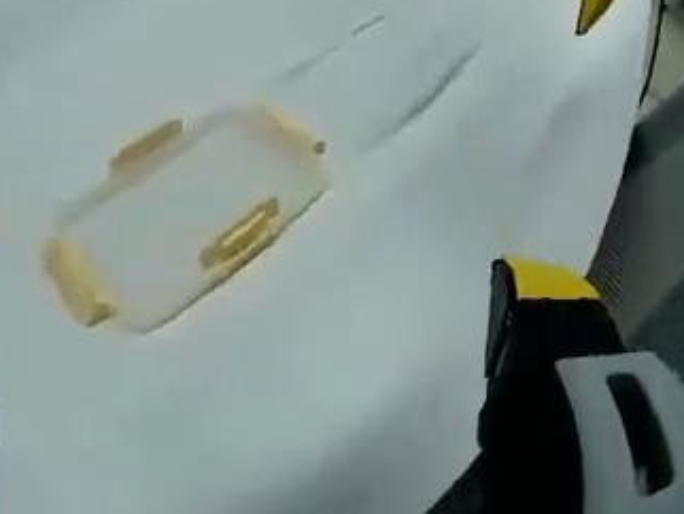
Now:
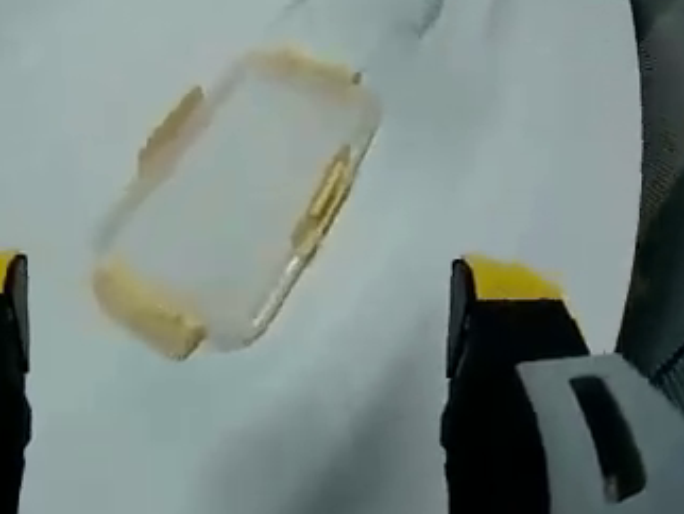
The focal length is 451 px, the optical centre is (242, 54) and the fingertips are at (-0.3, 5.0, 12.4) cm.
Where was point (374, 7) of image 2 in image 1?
[366, 92]
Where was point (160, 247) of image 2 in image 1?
[106, 237]
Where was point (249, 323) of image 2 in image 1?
[151, 317]
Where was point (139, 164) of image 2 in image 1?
[110, 169]
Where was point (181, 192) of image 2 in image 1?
[138, 200]
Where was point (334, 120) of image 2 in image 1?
[284, 176]
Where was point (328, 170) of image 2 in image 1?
[249, 215]
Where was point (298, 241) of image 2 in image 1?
[207, 264]
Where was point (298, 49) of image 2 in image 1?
[275, 109]
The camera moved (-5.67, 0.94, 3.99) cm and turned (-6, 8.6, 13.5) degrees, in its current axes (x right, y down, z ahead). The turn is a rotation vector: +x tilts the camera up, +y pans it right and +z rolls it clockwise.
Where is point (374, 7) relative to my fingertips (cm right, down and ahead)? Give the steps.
Match in image 1: (366, 92)
Lens distortion: small
With the camera's turn undone = (366, 92) rotated by (6, -8.6, -13.5) degrees = (296, 23)
Shift in x = 296 - 374 = -78 px
Pixels from centre = 296 - 242 = 54 px
Depth = (focal length × move right - pixels from centre × move ahead) / shift = (451 × (-5.67) - 54 × 3.99) / (-78) = (-2557.17 - 215.46) / (-78) = -2772.63 / (-78) = 35.5 cm
Right of the camera ≈ 10.8 cm
Down from the camera ≈ -3.8 cm
Offset = (right, down, depth) - fingertips = (10.8, -3.8, 35.5) - (-0.3, 5.0, 12.4) = (11.1, -8.8, 23.1) cm
If I closed now, would that point be between the fingertips? no
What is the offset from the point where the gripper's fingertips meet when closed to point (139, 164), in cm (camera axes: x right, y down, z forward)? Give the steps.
Match in image 1: (110, 169)
Lens distortion: small
With the camera's turn undone = (110, 169) rotated by (6, -8.6, -13.5) degrees = (64, 161)
Shift in x = 64 - 139 = -75 px
Pixels from centre = 64 - 242 = -178 px
Depth = (focal length × move right - pixels from centre × move ahead) / shift = (451 × (-5.67) - (-178) × 3.99) / (-75) = (-2557.17 - (-710.22)) / (-75) = -1846.95 / (-75) = 24.6 cm
Right of the camera ≈ -5.9 cm
Down from the camera ≈ 6.3 cm
Offset = (right, down, depth) - fingertips = (-5.9, 6.3, 24.6) - (-0.3, 5.0, 12.4) = (-5.6, 1.3, 12.2) cm
If I closed now, would that point be between the fingertips? no
